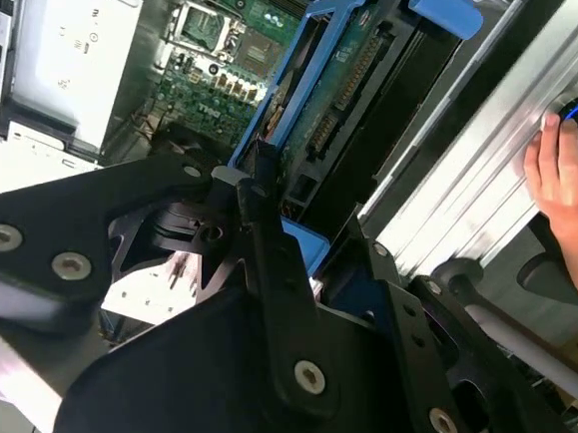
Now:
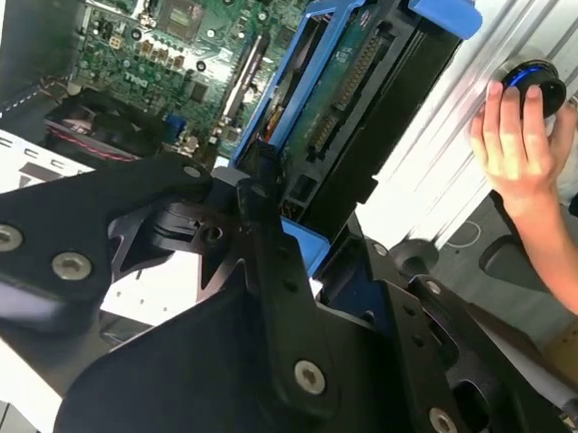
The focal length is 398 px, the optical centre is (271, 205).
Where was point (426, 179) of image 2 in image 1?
[476, 202]
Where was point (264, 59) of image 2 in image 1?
hidden
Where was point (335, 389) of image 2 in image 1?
on the gripper
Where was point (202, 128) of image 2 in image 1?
hidden
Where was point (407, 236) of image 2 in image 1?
[454, 255]
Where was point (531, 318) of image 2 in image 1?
[544, 324]
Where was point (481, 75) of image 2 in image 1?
[537, 106]
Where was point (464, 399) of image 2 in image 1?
on the gripper
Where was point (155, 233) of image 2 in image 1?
on the gripper
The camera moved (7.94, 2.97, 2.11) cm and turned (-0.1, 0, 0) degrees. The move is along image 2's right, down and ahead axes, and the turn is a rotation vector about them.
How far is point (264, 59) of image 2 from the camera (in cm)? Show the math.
Same point in image 1: hidden, so can't triangulate
Depth ~ 43.0 cm
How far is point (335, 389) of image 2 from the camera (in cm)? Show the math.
Same point in image 1: it moves with the camera, so can't triangulate
Depth ~ 6.4 cm
